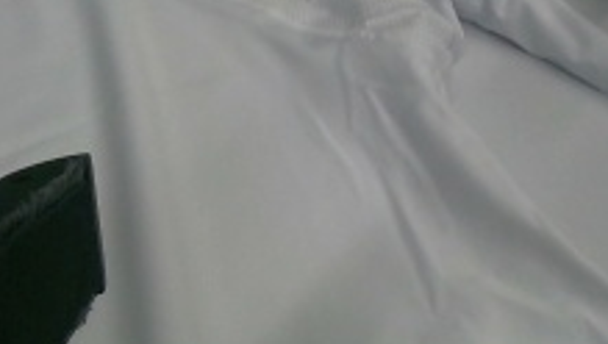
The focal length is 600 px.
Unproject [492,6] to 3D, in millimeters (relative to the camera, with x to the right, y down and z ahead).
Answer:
(92, -80, 283)

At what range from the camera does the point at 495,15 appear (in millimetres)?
285

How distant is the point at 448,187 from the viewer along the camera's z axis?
0.787ft

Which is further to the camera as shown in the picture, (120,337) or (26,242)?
(120,337)

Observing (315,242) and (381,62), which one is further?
(381,62)

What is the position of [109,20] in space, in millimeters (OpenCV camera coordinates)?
(-82, -64, 257)

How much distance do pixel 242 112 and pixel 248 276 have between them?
0.070 meters

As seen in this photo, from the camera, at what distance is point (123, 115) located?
9.17 inches

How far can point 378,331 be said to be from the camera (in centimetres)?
20.1

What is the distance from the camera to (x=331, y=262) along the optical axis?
0.213m

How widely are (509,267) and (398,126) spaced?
7.3cm

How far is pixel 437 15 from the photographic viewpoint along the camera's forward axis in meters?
0.282

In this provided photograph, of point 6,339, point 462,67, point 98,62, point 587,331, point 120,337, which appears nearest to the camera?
point 6,339

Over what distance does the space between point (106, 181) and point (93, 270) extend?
5.31 inches

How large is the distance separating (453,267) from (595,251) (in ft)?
0.209

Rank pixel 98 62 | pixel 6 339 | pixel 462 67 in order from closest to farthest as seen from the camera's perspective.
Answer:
1. pixel 6 339
2. pixel 98 62
3. pixel 462 67

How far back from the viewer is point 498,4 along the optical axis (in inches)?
11.12

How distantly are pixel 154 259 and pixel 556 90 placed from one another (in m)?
0.202

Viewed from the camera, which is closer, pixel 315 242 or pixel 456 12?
pixel 315 242

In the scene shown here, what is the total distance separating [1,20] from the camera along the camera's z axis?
248 millimetres

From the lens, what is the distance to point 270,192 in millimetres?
224

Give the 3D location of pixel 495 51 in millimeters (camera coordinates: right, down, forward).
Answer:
(95, -60, 292)

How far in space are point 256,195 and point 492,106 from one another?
121mm
